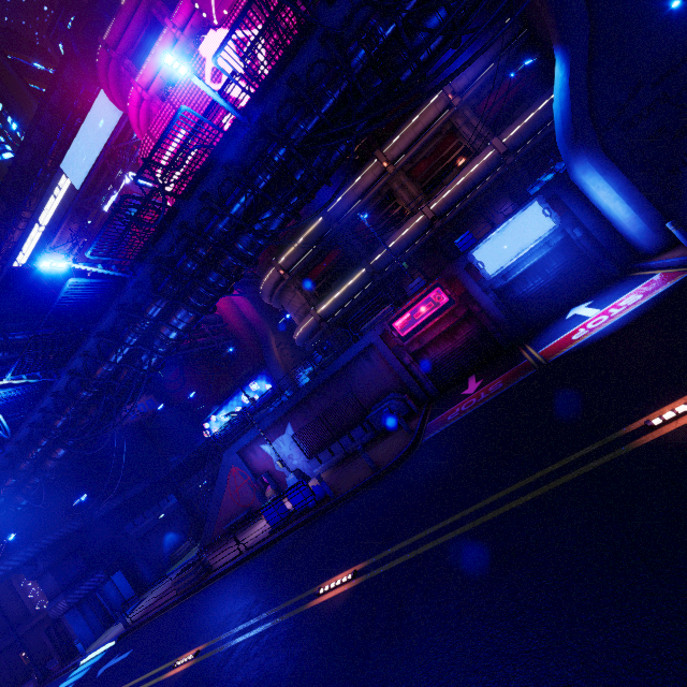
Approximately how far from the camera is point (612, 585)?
146 inches

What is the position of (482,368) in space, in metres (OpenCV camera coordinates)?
(6.66, 1.21, 16.47)

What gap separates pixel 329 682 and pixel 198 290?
14759mm

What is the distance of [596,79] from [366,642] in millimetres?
18128

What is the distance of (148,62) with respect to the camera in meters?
26.4

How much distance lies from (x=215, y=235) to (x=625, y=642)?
15334mm

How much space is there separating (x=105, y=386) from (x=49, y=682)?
73.0 feet

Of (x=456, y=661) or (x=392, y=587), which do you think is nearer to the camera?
(x=456, y=661)

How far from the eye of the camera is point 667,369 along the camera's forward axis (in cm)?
639

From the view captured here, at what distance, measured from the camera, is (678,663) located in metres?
2.81

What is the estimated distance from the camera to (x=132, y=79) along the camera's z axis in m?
27.0

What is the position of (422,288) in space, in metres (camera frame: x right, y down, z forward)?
(3.92, -2.74, 17.05)

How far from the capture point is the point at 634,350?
7.86m

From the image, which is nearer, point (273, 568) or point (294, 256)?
point (273, 568)

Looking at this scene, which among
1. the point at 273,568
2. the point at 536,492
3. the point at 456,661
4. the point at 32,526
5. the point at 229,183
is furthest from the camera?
the point at 32,526

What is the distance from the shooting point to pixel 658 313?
866cm

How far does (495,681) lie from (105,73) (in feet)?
139

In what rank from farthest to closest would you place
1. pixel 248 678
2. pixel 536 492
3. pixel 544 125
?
pixel 544 125, pixel 248 678, pixel 536 492

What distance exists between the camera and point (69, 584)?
24875mm

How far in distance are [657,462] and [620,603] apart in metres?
2.18

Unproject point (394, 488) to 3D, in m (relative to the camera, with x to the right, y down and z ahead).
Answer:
(1.57, 4.49, 10.59)

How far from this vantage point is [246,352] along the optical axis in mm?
37438

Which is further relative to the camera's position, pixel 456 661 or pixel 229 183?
pixel 229 183
